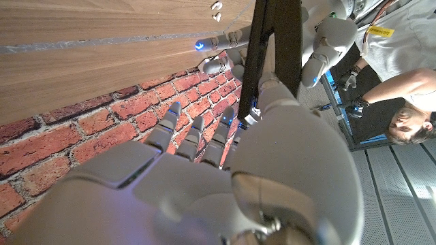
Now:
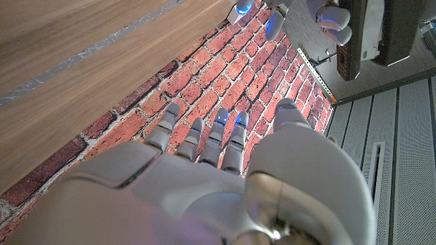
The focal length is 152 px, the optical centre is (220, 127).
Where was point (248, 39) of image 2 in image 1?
[214, 88]
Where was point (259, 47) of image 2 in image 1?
[222, 97]
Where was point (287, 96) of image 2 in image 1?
hidden
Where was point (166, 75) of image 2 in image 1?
[122, 97]
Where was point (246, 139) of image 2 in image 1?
hidden
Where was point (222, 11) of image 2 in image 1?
[193, 59]
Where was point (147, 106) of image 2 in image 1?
[87, 123]
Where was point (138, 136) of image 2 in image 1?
[62, 154]
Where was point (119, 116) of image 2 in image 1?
[44, 126]
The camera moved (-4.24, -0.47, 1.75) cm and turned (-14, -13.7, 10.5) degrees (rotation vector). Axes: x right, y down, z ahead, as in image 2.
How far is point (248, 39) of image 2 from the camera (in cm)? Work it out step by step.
In image 1: (214, 88)
Lens distortion: small, but non-square pixels can throw off triangulation
Estimated depth ≈ 81.3 cm
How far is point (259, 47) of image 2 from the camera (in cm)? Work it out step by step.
In image 1: (222, 97)
Lens distortion: small, but non-square pixels can throw off triangulation
Estimated depth ≈ 83.7 cm
